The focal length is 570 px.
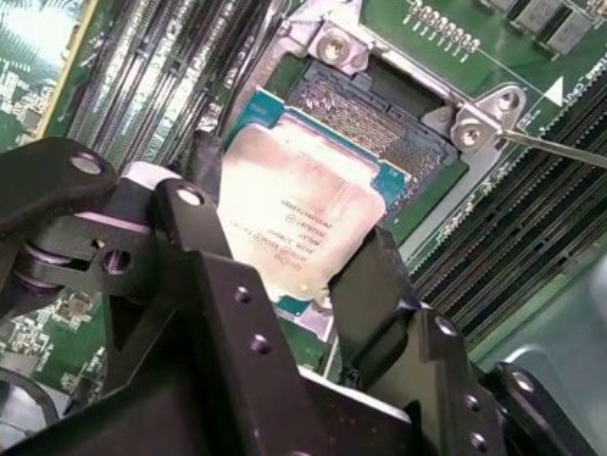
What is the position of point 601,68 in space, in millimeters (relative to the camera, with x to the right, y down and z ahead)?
(81, -44, 166)

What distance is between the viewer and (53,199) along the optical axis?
92 millimetres

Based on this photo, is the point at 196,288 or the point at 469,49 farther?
the point at 469,49

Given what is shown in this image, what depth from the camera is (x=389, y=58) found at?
0.508ft

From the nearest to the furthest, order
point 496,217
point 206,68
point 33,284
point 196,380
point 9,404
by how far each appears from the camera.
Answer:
point 196,380 → point 33,284 → point 206,68 → point 496,217 → point 9,404

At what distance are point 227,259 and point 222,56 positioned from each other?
0.082 meters

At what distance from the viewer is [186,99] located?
0.164m

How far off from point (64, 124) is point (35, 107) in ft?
0.066

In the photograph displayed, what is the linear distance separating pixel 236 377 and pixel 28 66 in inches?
5.17

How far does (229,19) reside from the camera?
15.4 cm

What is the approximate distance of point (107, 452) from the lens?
0.061 metres

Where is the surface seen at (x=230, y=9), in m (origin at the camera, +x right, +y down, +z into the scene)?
(-0.020, -0.058, 0.152)

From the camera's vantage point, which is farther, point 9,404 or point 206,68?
point 9,404

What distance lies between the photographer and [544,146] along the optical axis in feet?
0.500

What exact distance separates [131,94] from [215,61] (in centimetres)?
2.6

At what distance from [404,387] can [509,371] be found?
0.029 m

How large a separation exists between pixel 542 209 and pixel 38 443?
0.166 metres

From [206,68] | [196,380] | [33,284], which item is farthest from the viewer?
[206,68]

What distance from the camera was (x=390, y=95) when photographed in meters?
0.167

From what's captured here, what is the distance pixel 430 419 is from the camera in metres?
0.094

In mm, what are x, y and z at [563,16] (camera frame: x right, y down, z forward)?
(66, -54, 153)

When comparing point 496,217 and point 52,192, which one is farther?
point 496,217

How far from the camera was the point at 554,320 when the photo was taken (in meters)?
0.203
